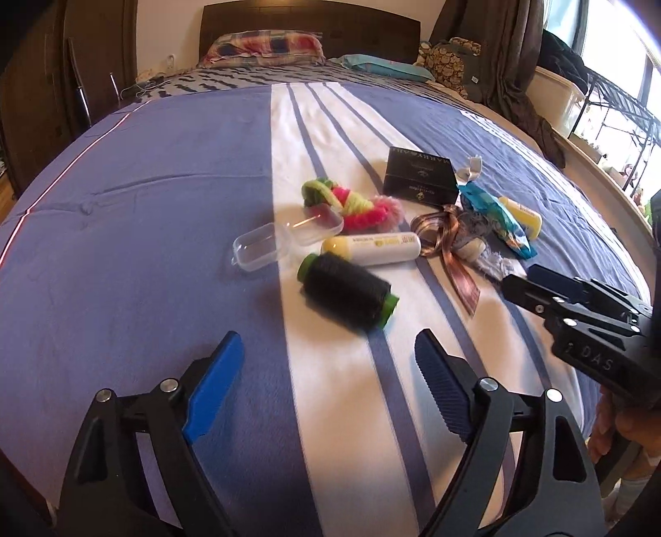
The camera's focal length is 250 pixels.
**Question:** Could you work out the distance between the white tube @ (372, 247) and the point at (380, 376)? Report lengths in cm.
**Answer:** Around 7.6 cm, point to point.

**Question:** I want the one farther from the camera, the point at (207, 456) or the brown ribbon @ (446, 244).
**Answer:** That's the brown ribbon @ (446, 244).

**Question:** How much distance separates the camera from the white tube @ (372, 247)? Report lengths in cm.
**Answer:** Depth: 15.4 cm.

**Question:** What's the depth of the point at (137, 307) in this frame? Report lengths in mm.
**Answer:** Approximately 121 mm.

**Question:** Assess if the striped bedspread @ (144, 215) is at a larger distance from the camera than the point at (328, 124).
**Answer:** no

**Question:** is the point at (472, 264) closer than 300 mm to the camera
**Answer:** yes

